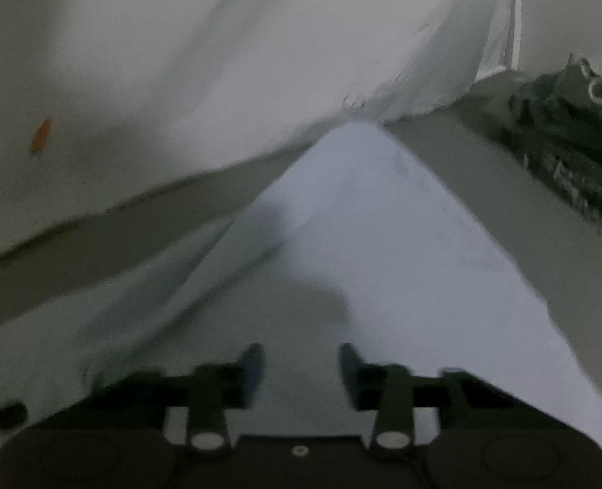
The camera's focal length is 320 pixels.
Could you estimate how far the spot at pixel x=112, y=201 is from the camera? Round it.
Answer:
about 37 cm
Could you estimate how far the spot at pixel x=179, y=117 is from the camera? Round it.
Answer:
about 33 cm
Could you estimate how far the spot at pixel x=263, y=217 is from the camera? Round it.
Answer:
about 26 cm
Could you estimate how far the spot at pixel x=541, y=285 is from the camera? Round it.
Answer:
about 24 cm
